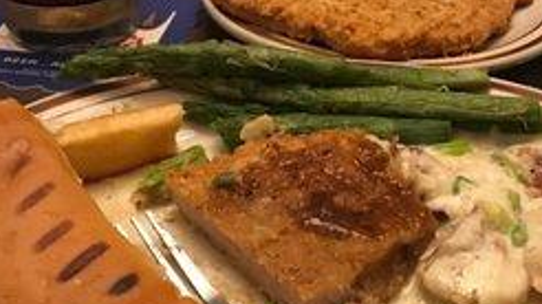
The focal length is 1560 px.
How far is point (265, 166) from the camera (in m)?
0.564
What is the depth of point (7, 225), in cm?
50.5
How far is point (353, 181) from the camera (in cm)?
55.7
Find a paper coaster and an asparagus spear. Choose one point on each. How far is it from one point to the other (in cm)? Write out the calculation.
Paper coaster: pixel (45, 64), depth ≈ 65.2 cm
Asparagus spear: pixel (261, 67), depth ≈ 60.6 cm
Offset in the image plane ≈ 9.3 cm
Depth offset = 65.2 − 60.6 = 4.6 cm
Distance = √(offset in the image plane² + depth offset²) = √(9.3² + 4.6²) = 10.4 cm
